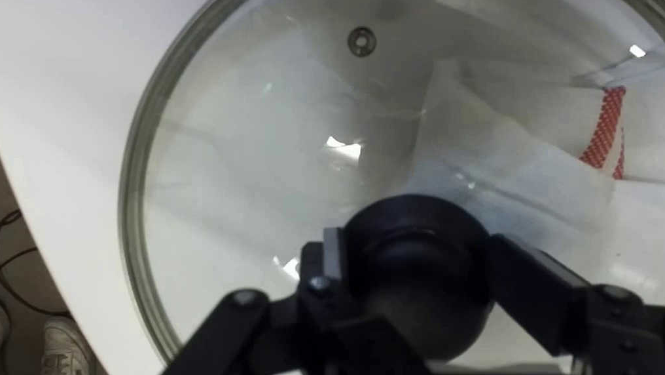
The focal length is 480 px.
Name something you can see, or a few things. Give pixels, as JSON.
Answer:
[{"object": "small vent ring", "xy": [362, 41]}]

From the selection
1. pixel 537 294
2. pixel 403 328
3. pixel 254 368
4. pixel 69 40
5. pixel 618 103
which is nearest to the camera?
pixel 254 368

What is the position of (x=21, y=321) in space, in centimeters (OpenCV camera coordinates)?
(-70.8, 30.6, 108.0)

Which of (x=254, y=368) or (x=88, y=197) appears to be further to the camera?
(x=88, y=197)

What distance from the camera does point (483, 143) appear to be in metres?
0.183

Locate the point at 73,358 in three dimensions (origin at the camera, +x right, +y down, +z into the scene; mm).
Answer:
(-560, 369, 1022)

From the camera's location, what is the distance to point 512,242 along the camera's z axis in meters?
0.155

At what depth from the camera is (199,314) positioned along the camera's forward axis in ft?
0.760

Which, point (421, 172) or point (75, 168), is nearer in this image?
point (421, 172)

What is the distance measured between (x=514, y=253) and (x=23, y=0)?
22.4cm

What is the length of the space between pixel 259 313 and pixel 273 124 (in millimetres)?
113

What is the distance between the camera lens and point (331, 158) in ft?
0.678

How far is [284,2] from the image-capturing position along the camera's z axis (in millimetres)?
194

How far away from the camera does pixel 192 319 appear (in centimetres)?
23.2

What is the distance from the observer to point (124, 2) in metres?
0.205

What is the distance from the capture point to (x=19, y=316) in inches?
42.45

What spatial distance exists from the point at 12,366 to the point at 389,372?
1329mm

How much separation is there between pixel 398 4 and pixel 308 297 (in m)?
0.125
